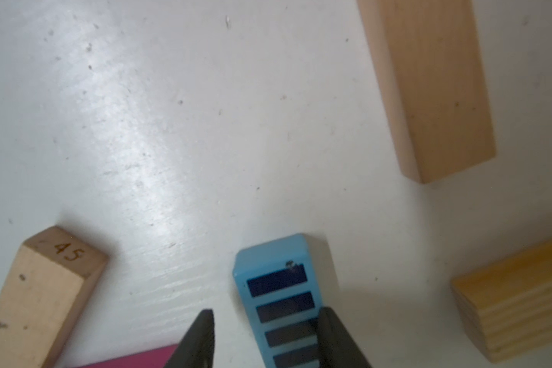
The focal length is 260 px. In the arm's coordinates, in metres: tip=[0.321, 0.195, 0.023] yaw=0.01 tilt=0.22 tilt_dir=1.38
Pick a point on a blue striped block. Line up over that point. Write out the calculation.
Blue striped block: at (281, 313)
Spot straight below the gripper: (262, 325)
Error right in the picture ≈ 0.007 m
Error up in the picture ≈ 0.005 m
Picture right, in the arm's axes = (cos(yaw), sin(yaw)) = (cos(0.01), sin(0.01)) = (1.000, 0.010)
Picture up, in the arm's axes = (-sin(yaw), cos(yaw)) = (-0.010, 1.000)
Move = error right · picture right + error up · picture up = 0.007 · (1.000, 0.010) + 0.005 · (-0.010, 1.000) = (0.007, 0.005) m
Target = tip + move = (0.321, 0.195) + (0.007, 0.005) = (0.328, 0.200) m
Distance to move = √(0.007² + 0.005²) = 0.009 m
Lined up to begin with (within 0.02 m)? 0.009 < 0.02, so yes
